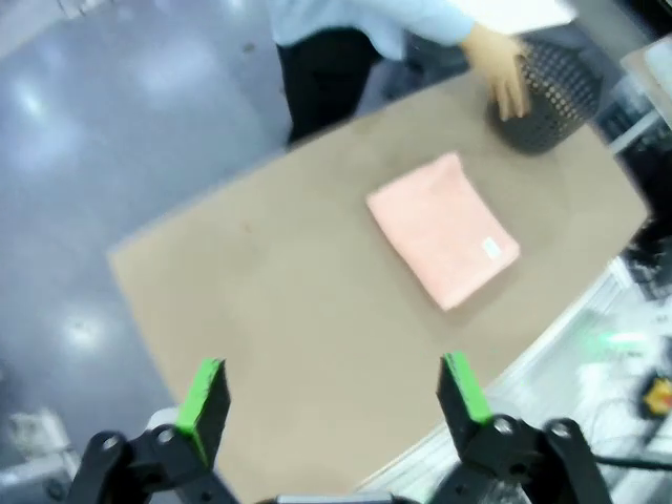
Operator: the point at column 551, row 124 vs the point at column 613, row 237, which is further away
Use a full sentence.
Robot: Of the pair the point at column 551, row 124 and the point at column 613, row 237, the one farther out is the point at column 613, row 237.
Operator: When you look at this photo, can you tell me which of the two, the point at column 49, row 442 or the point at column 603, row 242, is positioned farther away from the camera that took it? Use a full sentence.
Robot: Of the point at column 49, row 442 and the point at column 603, row 242, the one sitting further away is the point at column 49, row 442.
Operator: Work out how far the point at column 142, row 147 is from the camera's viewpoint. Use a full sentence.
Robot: The range from the camera to the point at column 142, row 147 is 1646 mm.
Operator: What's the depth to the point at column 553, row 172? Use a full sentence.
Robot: The camera sees the point at column 553, row 172 at a depth of 798 mm.
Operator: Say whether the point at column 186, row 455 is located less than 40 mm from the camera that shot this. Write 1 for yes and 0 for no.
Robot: 0
